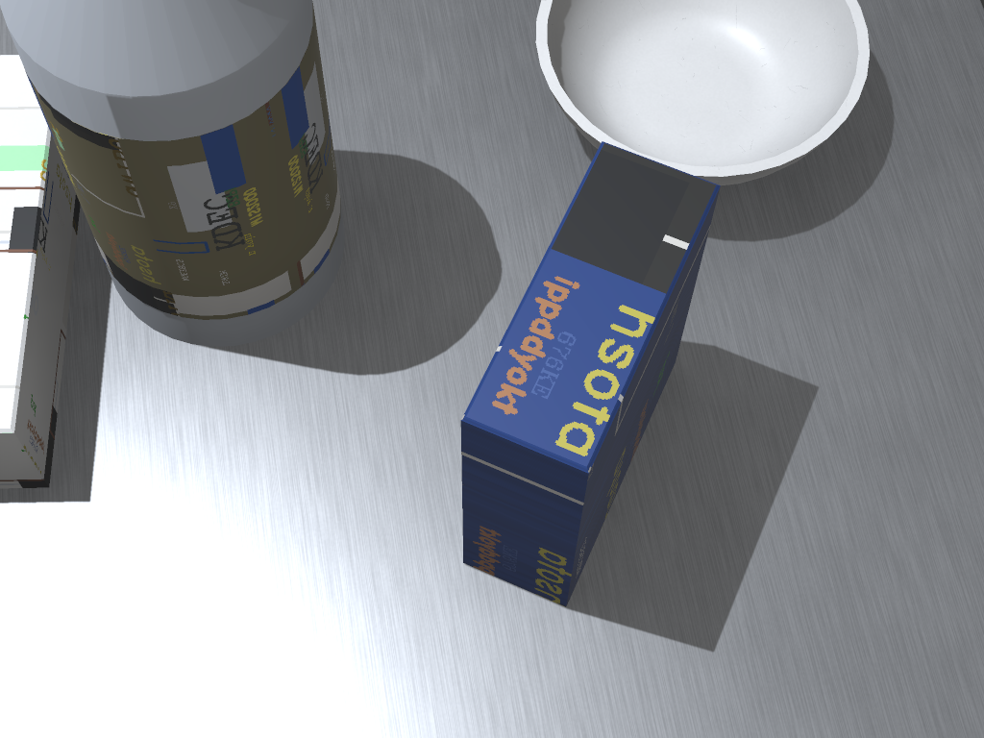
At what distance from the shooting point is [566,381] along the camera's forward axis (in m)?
0.313

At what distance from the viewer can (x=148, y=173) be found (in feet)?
1.113

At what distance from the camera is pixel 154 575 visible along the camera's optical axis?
0.384 metres

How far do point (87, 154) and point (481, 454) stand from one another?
108 millimetres

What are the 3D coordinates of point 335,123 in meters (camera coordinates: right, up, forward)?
(-0.044, 0.069, 0.444)

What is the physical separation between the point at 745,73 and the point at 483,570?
0.543 feet

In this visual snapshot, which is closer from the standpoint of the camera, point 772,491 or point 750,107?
point 772,491

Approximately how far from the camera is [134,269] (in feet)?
1.261

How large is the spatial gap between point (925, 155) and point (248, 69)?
210 mm

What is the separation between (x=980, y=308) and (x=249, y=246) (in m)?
0.194

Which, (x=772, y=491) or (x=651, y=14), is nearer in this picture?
(x=772, y=491)

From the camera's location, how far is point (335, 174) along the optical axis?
15.73 inches

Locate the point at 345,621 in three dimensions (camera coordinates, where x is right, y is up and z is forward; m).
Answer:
(-0.035, -0.061, 0.380)

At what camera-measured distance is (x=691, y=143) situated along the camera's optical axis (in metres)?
0.437

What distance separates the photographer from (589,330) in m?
0.319

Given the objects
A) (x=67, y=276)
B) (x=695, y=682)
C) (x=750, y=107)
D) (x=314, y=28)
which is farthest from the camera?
(x=750, y=107)

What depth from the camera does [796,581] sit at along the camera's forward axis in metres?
0.385
